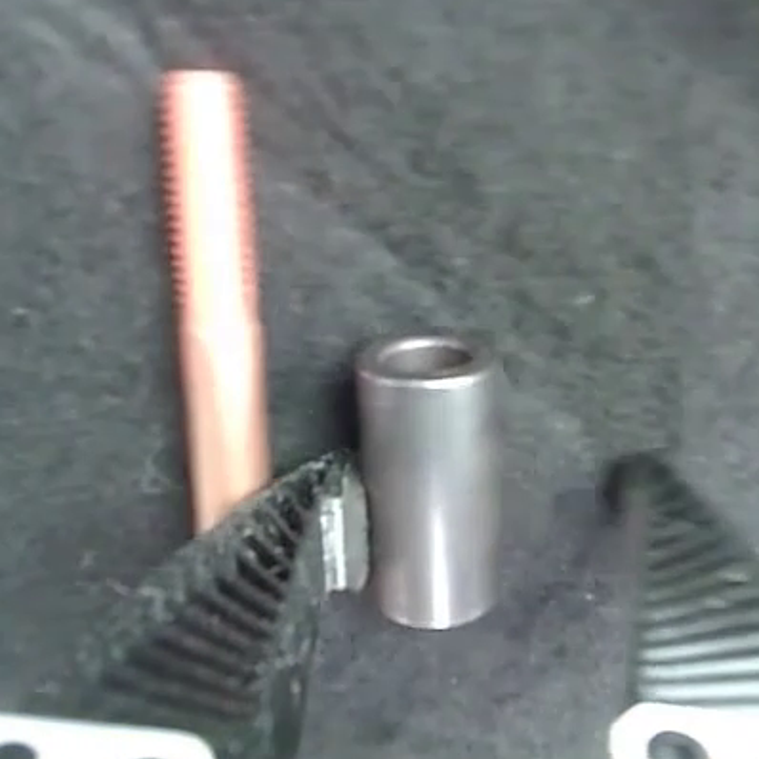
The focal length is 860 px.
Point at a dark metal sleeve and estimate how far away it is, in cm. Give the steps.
Position in the image: (430, 477)
Endpoints: (424, 335), (439, 629)
Size in the image = sqrt((439 - 424)^2 + (629 - 335)^2) = 294 px
True size ≈ 4.1 cm
Depth = focal length * true size / size in the image = 860 * 4.1 / 294 = 12.0 cm
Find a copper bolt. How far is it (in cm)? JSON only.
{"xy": [216, 391], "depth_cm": 12.1}
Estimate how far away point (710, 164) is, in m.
0.117
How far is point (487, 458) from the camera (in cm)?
11.7
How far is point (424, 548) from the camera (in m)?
0.116
